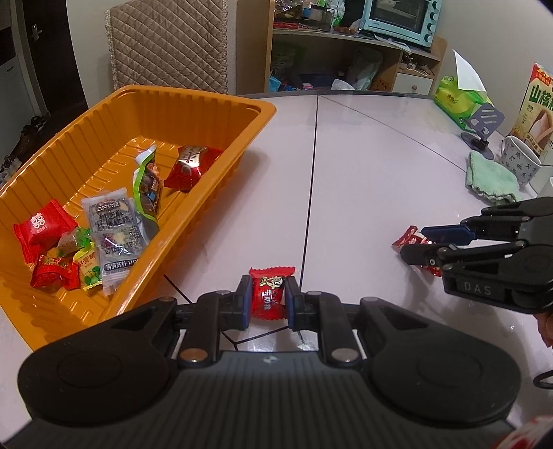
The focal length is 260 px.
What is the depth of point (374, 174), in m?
0.283
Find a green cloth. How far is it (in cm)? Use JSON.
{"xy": [488, 178], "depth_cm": 27.4}
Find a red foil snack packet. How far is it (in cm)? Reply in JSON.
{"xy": [193, 162], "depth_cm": 22.2}
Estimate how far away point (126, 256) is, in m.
0.164
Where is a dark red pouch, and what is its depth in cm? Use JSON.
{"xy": [52, 271], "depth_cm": 14.9}
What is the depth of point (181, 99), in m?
0.253
